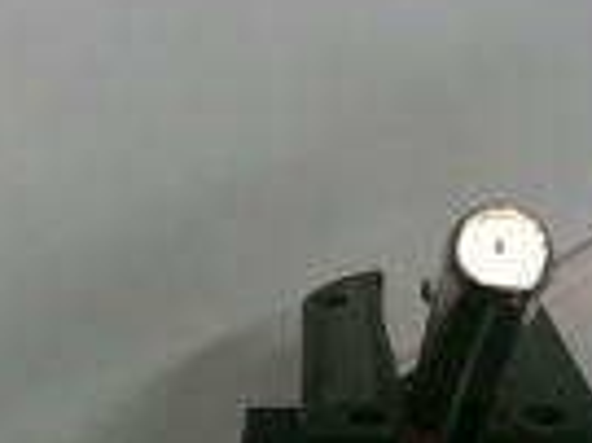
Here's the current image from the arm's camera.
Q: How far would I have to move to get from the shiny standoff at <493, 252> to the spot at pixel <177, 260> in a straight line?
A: 6.9 cm
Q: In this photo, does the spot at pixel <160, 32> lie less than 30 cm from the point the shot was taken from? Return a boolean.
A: true
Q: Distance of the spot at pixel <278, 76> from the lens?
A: 14.5 cm
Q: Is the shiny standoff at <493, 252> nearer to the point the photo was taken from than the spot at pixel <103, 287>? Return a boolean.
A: true
